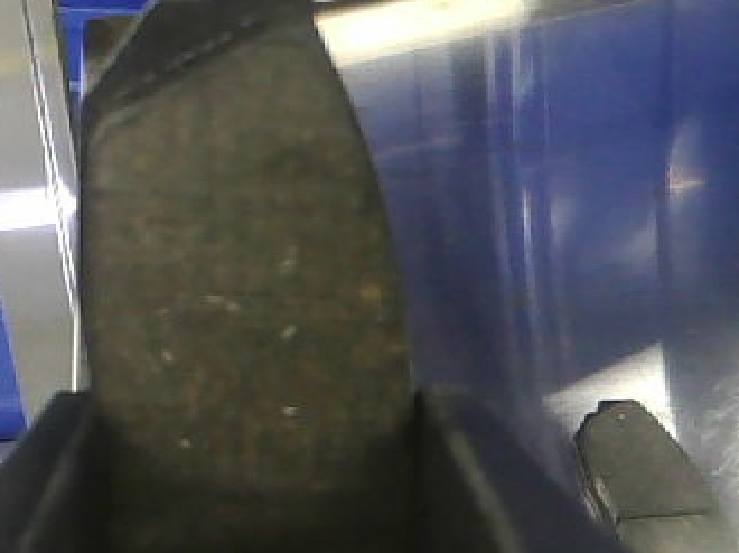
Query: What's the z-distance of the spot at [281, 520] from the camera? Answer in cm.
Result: ~10.9 centimetres
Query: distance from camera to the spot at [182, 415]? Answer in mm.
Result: ~106 millimetres
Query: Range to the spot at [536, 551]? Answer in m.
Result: ~0.086 metres
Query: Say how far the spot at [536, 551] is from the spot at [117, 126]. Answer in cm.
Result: ~5.3 centimetres
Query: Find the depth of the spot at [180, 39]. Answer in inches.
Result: ~4.2 inches
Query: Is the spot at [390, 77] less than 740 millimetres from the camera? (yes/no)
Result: yes
